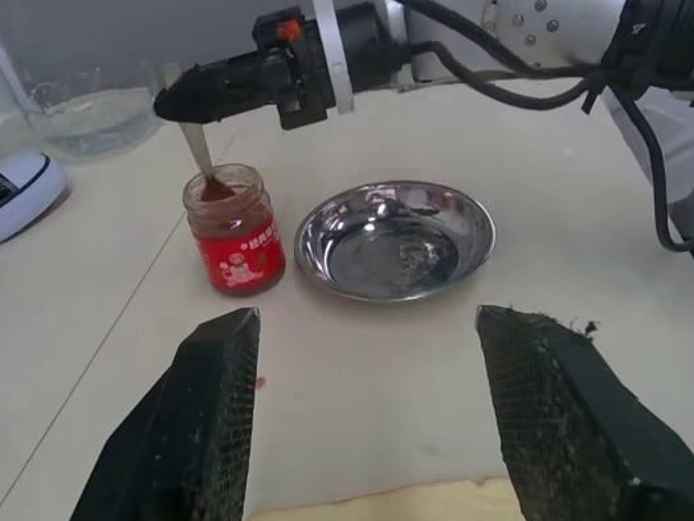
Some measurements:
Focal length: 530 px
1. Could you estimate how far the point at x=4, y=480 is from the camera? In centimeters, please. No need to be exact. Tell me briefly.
The camera is separated from the point at x=4, y=480 by 28 cm.
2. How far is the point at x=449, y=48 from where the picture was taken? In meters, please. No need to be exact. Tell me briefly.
The distance from the camera to the point at x=449, y=48 is 0.28 m.
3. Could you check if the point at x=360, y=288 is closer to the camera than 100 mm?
No.
